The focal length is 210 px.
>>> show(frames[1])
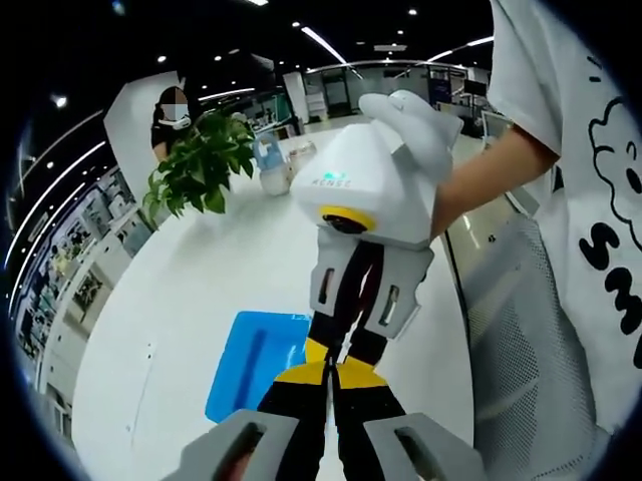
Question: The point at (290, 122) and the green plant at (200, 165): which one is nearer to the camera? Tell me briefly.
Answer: The green plant at (200, 165) is closest.

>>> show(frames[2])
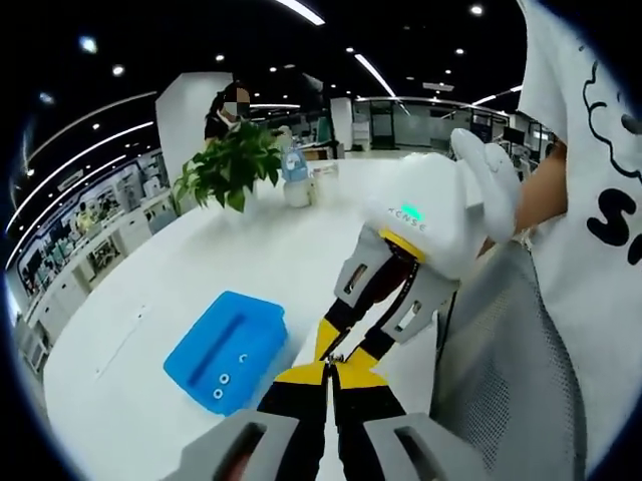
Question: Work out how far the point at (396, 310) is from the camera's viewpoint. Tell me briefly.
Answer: Around 148 mm.

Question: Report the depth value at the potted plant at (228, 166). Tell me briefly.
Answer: The depth is 480 mm.

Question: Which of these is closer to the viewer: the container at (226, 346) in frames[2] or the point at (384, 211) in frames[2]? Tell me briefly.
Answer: It looks like the point at (384, 211) in frames[2] is nearer.

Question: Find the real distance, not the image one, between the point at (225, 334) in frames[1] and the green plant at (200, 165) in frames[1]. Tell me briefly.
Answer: Looks like 387 mm.

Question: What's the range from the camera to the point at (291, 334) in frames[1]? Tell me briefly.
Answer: Its depth is about 295 mm.

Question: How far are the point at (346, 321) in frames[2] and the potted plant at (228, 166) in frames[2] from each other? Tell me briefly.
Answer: Best guess: 519 mm.

